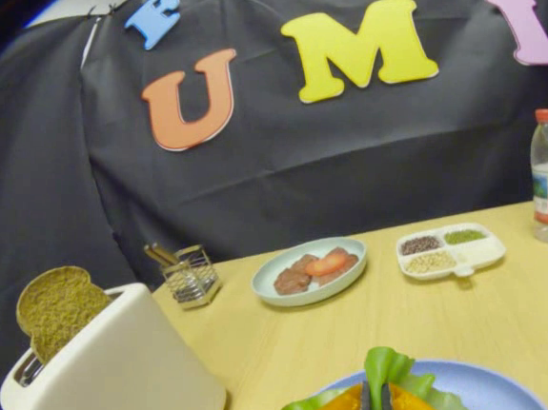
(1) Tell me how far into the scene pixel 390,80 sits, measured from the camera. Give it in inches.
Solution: 26.6
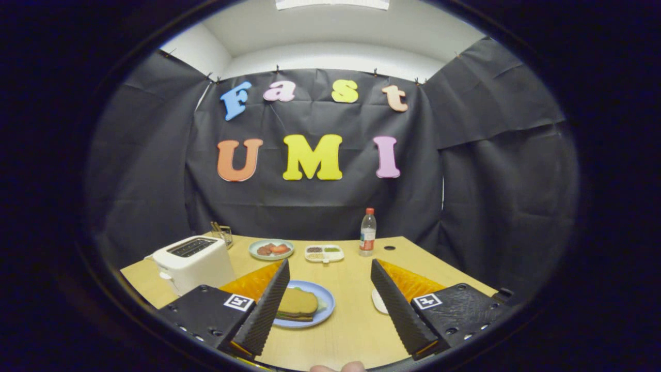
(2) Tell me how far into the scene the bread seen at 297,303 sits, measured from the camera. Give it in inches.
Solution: 10.5
